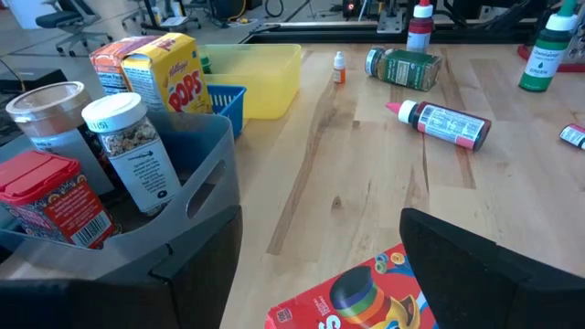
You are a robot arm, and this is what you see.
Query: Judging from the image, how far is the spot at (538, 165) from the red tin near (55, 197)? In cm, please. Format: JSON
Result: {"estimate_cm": 42.9}
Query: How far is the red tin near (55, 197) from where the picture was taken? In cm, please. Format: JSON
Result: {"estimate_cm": 20.8}
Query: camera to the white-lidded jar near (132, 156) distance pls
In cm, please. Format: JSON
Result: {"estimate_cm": 24.0}
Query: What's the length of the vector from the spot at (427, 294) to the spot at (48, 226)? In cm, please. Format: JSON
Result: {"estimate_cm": 25.2}
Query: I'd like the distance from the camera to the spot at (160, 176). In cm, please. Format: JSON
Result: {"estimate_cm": 26.2}
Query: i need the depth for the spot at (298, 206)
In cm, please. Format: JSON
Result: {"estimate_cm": 28.3}
